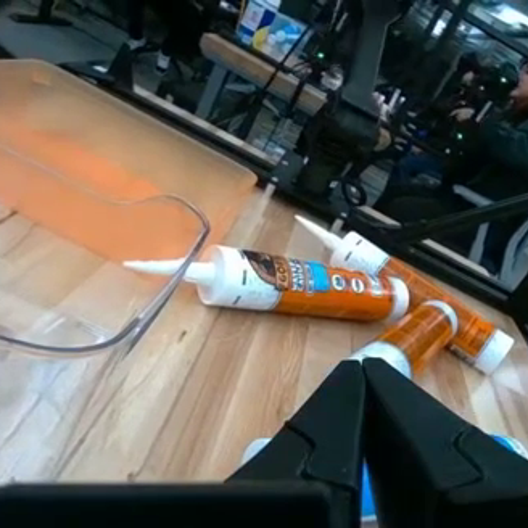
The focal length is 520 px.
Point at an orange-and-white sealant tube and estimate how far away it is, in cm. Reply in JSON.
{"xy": [247, 280], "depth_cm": 42.5}
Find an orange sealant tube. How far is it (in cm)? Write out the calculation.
Location: (408, 345)
Opposite edges: (396, 326), (425, 364)
Apparent size = √((425 - 396)² + (364 - 326)²) = 48 px
True size ≈ 4.5 cm
Distance from the camera = focal length × true size / apparent size = 520 × 4.5 / 48 = 48.8 cm
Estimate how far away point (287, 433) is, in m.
0.072
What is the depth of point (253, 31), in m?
2.386
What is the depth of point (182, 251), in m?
0.427
